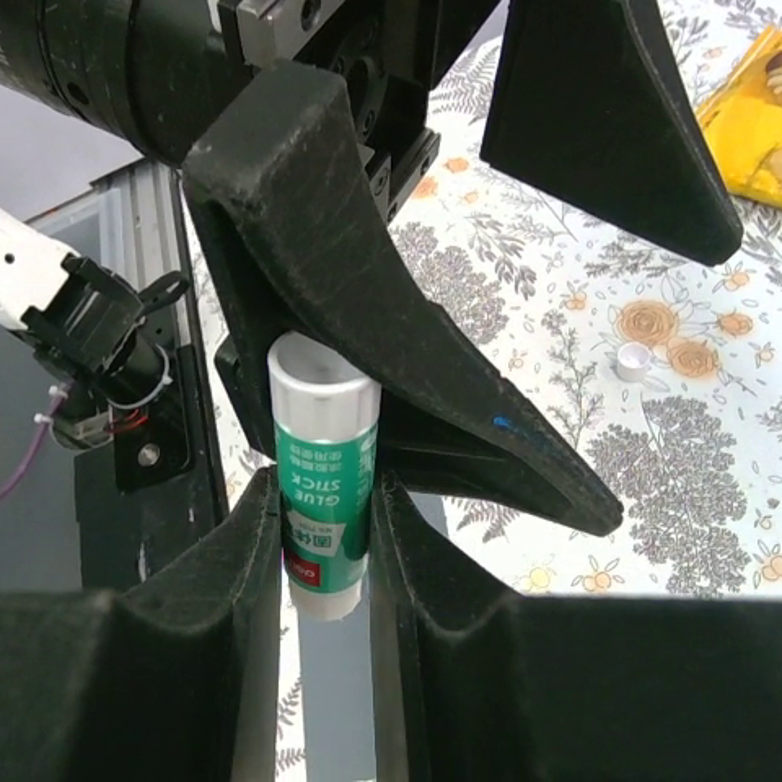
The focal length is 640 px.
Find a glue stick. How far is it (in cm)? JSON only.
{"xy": [325, 399], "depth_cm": 10.6}
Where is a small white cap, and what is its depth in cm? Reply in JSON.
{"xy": [632, 357], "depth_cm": 43.5}
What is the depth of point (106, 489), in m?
0.537
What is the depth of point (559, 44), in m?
0.152
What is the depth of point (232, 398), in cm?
14.4
